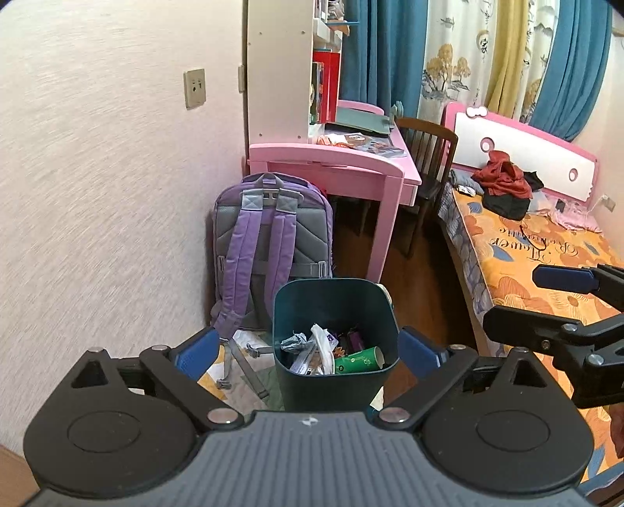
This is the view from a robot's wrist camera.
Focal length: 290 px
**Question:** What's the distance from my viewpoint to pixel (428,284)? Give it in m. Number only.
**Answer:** 1.531

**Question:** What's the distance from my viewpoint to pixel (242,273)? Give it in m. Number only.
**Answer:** 0.687

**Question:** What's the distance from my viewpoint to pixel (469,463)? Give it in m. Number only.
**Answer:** 0.040

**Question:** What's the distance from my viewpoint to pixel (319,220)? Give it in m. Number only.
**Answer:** 0.686

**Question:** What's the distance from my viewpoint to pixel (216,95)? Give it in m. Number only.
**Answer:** 0.622

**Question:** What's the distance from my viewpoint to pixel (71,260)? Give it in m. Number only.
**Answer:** 0.306

